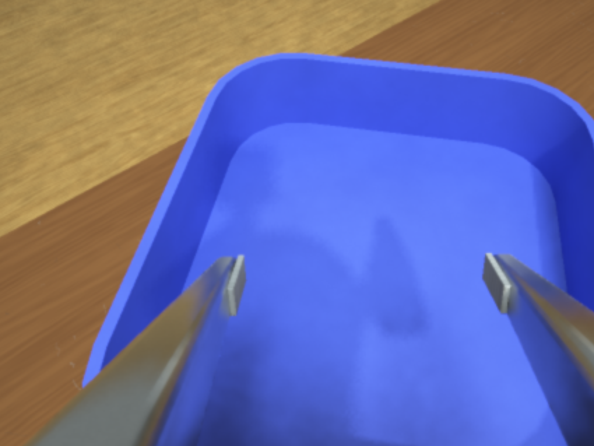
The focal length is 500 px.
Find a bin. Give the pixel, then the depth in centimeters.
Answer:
(376, 271), 27.9 centimeters

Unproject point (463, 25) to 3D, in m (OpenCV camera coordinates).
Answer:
(0.142, -0.166, 0.408)

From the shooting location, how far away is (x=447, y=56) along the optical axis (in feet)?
1.267

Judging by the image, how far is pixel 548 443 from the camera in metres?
0.225

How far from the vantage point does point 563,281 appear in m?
0.269

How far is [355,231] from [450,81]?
0.351ft

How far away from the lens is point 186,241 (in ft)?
0.900

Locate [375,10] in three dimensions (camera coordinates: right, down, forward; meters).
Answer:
(0.261, -0.698, 1.598)

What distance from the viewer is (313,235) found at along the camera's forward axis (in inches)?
11.60

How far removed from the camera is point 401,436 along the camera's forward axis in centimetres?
23.1

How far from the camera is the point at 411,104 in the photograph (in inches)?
12.35

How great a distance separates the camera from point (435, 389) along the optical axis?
24.2 cm
